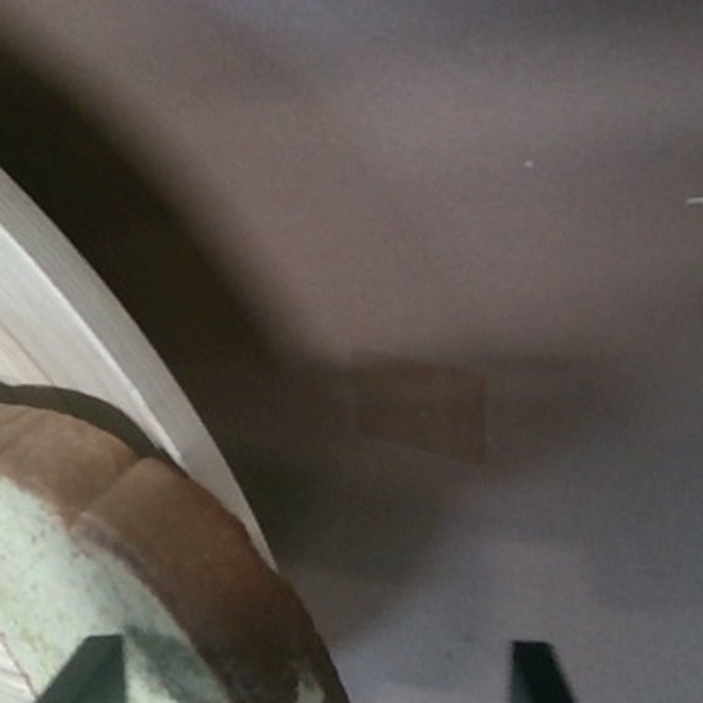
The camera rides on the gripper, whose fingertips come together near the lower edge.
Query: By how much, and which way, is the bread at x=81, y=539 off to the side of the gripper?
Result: 1.6 inches to the left
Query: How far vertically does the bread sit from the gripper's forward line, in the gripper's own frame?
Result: 1.3 inches up
